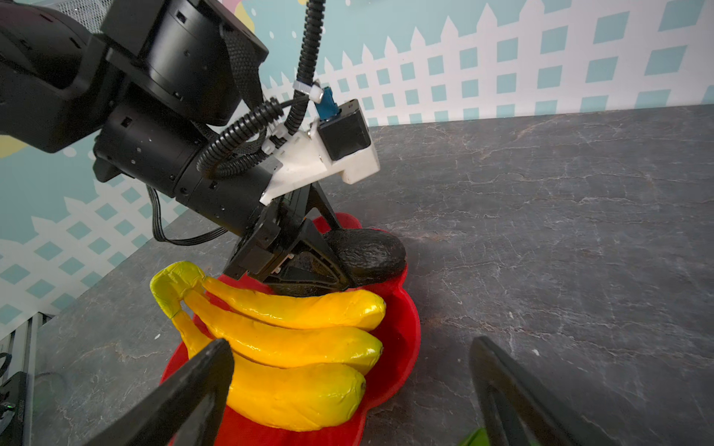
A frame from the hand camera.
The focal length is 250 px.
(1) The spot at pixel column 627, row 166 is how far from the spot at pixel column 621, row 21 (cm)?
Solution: About 19.9 cm.
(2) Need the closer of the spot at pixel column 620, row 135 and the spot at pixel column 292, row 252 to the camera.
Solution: The spot at pixel column 292, row 252.
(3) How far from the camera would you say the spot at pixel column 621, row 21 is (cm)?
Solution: About 32.9 cm.
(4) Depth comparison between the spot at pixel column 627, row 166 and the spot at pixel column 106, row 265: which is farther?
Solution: The spot at pixel column 106, row 265.
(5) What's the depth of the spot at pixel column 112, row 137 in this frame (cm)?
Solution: About 16.3 cm.
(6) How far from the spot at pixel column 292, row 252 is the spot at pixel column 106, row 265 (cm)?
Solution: About 70.9 cm.
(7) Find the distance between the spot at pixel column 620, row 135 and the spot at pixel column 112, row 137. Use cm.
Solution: About 52.5 cm.
